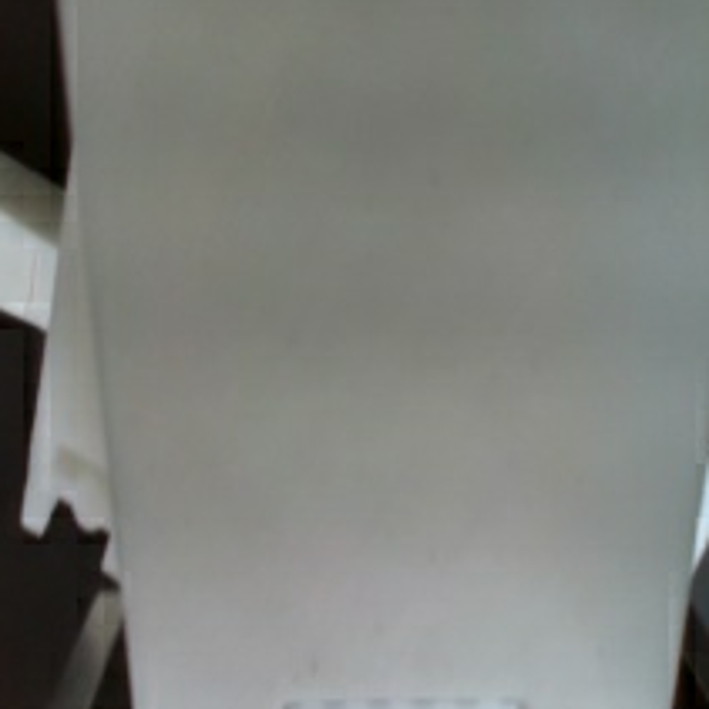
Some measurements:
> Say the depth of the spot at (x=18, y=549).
265 mm.
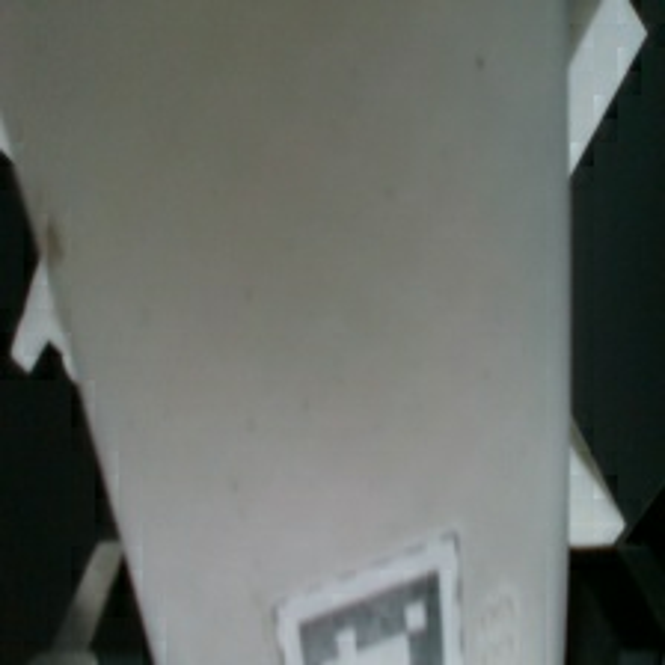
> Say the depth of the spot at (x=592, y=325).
250 mm.
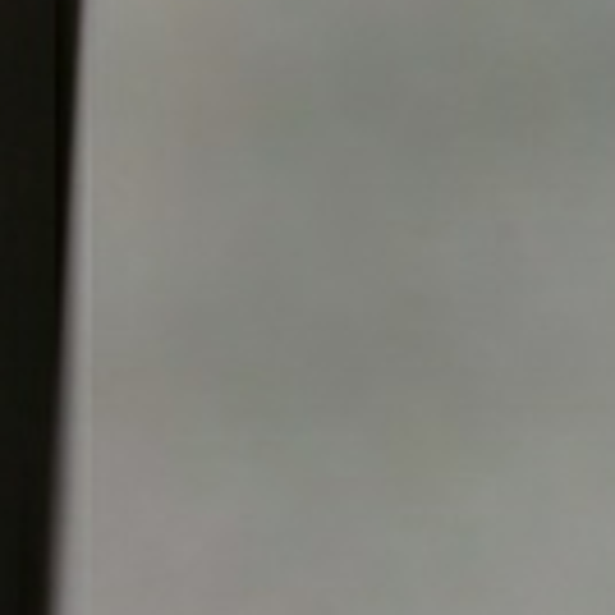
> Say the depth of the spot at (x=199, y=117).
53 mm.
